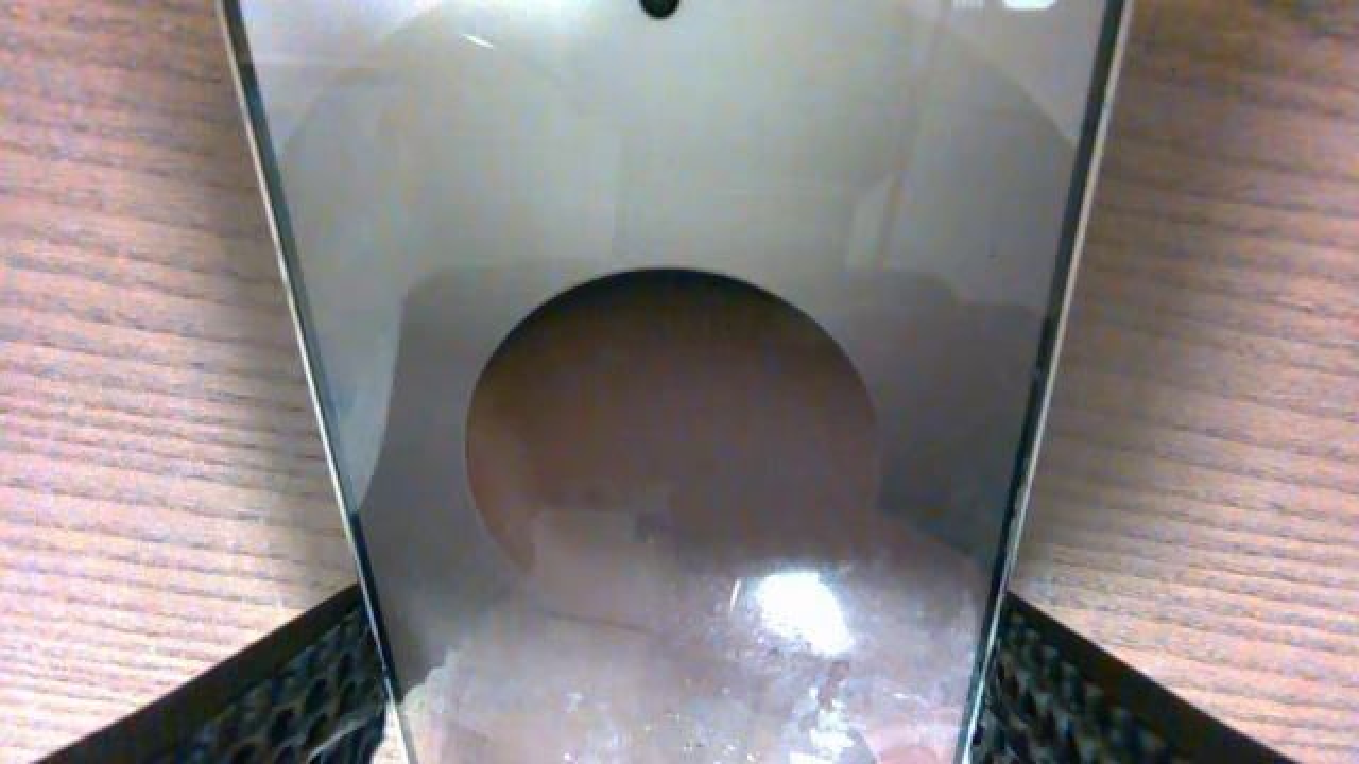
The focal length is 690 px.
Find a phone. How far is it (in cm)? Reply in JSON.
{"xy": [680, 253], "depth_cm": 6.9}
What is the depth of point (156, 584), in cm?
9.4
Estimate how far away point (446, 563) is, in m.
0.09
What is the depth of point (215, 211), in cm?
7.4
